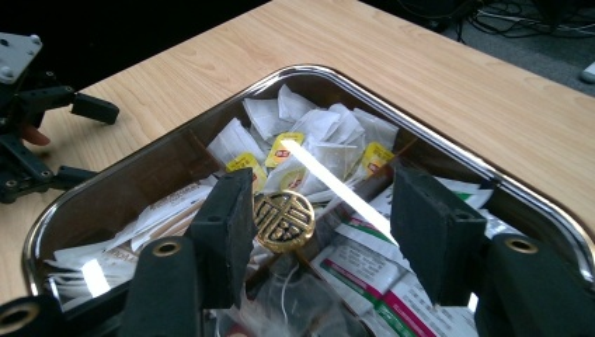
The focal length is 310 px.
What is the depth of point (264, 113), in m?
0.255
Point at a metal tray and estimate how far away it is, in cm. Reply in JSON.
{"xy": [448, 150], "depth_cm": 20.5}
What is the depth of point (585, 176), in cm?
25.1
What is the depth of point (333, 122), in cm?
23.2
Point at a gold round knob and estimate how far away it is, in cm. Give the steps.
Position in the image: (282, 222)
Endpoints: (280, 191), (289, 250)
Apparent span = √((289 - 280)² + (250 - 191)²) = 60 px
Actual span ≈ 3.2 cm
Depth = focal length · actual span / apparent span = 310 · 3.2 / 60 = 16.5 cm
